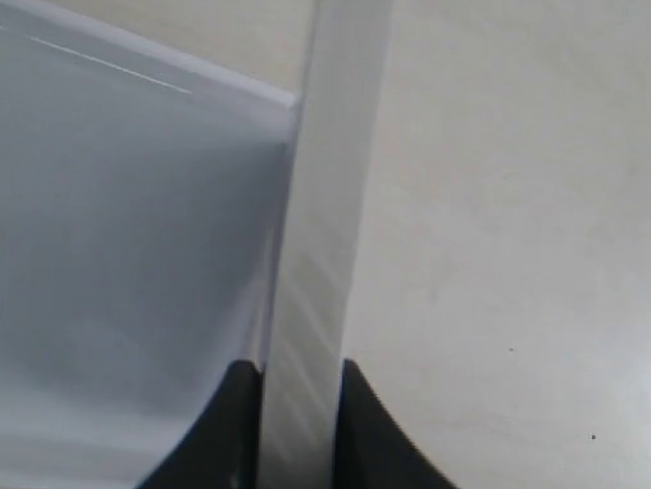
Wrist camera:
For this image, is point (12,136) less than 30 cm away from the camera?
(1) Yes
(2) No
(1)
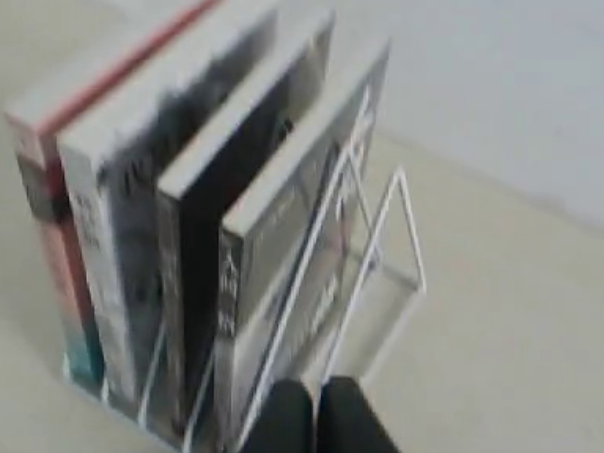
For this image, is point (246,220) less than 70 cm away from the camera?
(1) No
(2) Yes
(2)
